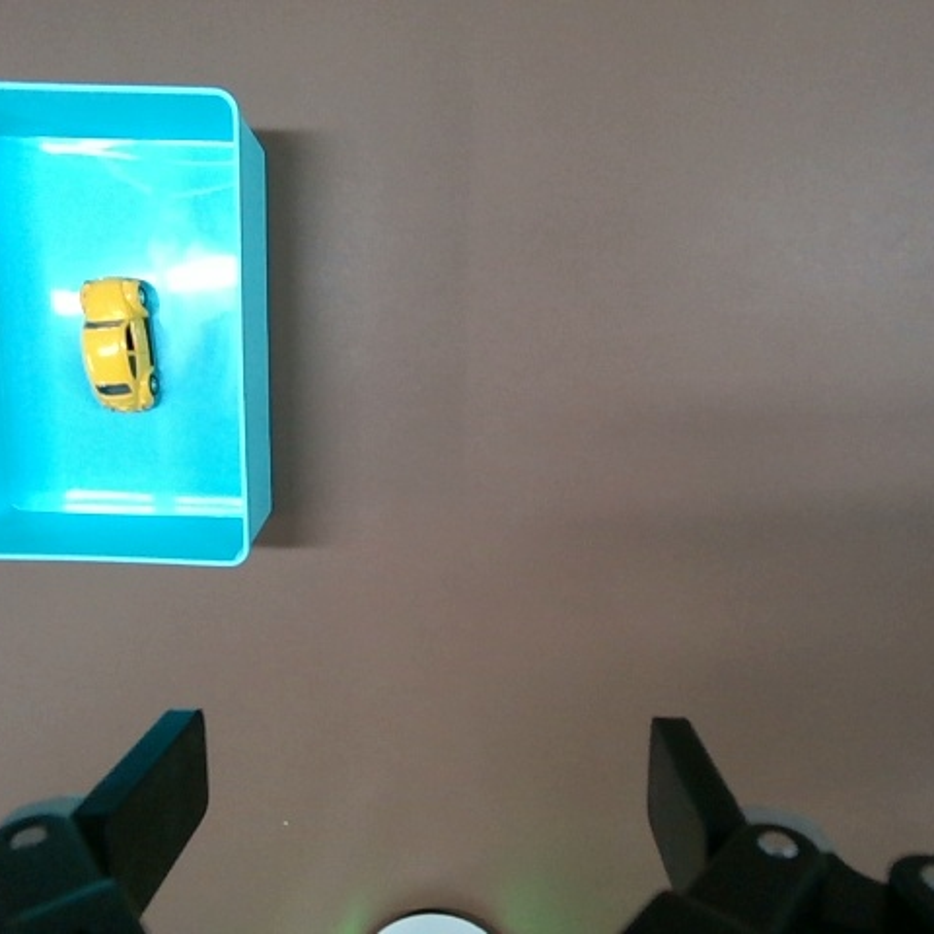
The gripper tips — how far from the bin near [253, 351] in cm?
~44.6 cm

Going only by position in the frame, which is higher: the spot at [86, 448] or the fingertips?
the spot at [86, 448]

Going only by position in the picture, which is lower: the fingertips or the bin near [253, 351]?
the fingertips

